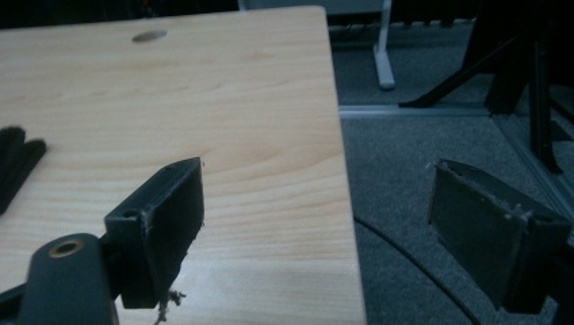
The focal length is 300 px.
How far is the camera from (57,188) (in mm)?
194

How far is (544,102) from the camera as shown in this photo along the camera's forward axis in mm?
954

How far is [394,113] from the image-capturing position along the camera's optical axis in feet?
4.169

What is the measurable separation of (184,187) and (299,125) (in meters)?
0.151

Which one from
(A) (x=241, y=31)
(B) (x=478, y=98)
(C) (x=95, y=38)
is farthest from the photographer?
(B) (x=478, y=98)

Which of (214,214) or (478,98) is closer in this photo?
(214,214)

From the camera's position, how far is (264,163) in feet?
0.644

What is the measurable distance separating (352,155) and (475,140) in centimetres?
46.7

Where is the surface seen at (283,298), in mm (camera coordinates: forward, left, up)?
(129, 1, -60)

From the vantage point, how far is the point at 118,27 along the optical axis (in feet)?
1.532

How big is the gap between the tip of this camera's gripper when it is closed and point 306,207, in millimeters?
56

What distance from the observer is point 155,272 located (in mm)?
68

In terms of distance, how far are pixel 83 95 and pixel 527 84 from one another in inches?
57.50

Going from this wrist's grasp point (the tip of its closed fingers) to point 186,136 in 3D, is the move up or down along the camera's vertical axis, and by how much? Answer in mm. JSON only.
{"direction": "up", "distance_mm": 27}

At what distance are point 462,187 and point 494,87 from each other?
1364 mm

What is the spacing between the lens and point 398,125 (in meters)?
1.203

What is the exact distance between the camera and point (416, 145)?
1.104 metres

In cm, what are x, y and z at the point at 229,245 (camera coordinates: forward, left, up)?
(15.1, 2.9, -4.3)

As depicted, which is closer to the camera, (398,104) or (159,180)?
(159,180)

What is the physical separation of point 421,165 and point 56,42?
1.021 meters

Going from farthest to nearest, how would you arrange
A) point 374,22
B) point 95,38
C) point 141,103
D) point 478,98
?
point 374,22 > point 478,98 > point 95,38 > point 141,103

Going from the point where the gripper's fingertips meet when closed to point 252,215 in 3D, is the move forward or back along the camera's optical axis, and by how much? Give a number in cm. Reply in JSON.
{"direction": "forward", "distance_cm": 5.1}

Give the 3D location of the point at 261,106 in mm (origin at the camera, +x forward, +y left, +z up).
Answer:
(250, 21, 47)

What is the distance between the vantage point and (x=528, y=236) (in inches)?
2.40

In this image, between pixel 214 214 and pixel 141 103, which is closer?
pixel 214 214

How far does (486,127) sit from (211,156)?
4.137 feet

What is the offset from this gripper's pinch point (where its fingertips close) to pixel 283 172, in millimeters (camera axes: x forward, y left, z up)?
(75, 11, 0)
